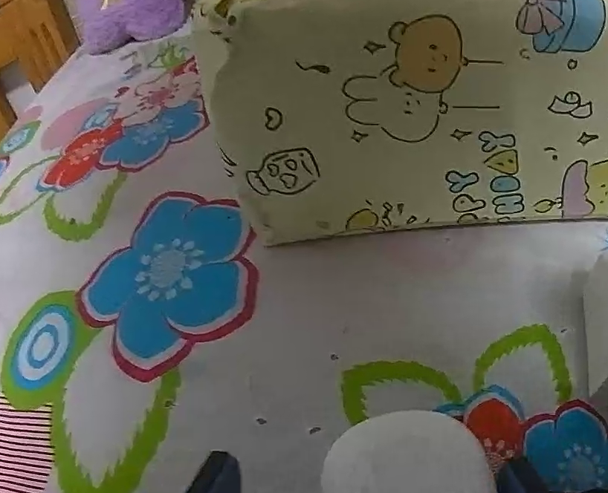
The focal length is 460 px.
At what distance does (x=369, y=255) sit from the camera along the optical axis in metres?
0.171

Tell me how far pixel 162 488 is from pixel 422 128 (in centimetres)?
13.8

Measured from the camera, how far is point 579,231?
16.5 centimetres

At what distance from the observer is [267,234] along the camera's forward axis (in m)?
0.174

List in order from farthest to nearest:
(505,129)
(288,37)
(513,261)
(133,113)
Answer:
(133,113)
(513,261)
(505,129)
(288,37)

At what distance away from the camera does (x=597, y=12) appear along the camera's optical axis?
3.86 inches

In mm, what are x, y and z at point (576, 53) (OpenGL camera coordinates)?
(75, 61, -109)

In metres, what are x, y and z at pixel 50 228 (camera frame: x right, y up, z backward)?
(-0.142, 0.017, -0.229)

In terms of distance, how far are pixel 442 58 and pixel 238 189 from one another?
8.0 centimetres

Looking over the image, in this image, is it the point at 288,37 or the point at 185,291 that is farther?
the point at 185,291

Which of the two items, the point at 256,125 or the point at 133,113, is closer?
the point at 256,125

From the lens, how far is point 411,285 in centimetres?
15.9

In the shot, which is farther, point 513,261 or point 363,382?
point 513,261

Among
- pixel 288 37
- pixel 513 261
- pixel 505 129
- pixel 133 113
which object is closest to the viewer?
pixel 288 37

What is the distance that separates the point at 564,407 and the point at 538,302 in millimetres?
41

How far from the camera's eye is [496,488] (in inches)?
3.75

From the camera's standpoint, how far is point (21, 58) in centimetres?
47.2

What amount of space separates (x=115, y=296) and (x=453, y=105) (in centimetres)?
14.9

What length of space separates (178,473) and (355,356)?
0.227 feet

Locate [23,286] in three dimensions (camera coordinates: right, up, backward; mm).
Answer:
(-144, -13, -202)

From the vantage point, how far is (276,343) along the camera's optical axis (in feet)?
0.501

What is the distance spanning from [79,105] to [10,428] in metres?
0.280

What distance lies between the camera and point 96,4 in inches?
15.28
